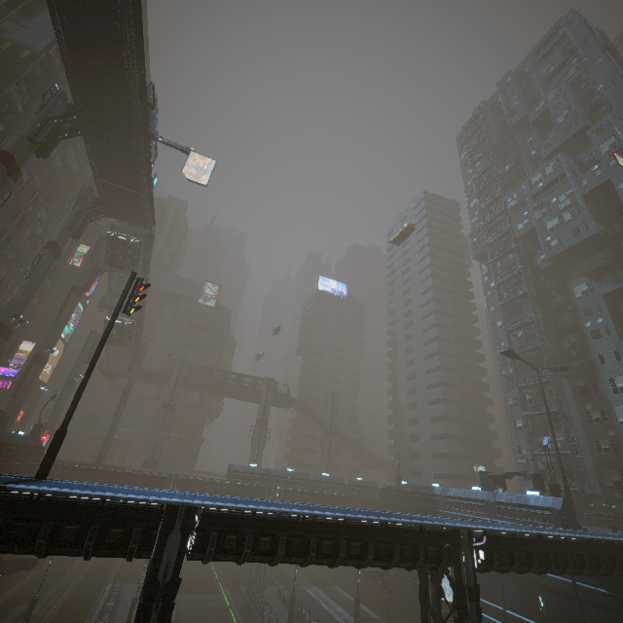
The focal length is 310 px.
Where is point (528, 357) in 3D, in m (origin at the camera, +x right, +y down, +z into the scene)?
(28.90, 6.17, 41.56)

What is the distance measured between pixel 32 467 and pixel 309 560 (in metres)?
31.4

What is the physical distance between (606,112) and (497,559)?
56703 mm

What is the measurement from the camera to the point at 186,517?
11.8 m

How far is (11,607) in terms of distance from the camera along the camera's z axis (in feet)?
94.7

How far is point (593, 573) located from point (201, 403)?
2561 inches

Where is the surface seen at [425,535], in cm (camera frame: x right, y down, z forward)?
(526, 1033, 1434)

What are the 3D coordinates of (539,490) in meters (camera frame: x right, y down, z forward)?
(20.28, 15.87, 27.67)

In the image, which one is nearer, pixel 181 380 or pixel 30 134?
pixel 30 134

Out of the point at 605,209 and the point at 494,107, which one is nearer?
the point at 605,209

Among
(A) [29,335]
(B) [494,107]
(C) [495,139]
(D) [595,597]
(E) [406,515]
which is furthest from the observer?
(B) [494,107]

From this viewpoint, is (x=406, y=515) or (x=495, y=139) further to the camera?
(x=495, y=139)

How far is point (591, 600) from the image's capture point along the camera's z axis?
66.1 ft

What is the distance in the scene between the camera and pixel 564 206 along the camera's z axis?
133 ft

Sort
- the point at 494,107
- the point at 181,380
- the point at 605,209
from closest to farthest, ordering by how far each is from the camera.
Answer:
the point at 605,209 < the point at 181,380 < the point at 494,107

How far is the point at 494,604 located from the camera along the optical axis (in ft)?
84.2

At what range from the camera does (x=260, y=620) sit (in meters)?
32.2

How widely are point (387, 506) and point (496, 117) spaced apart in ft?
239

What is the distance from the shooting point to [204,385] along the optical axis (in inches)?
2309

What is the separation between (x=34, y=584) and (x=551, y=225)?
2986 inches

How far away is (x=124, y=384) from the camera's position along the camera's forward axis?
66.9m

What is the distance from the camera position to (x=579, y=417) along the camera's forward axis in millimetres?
35500

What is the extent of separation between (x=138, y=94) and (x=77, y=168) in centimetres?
2722
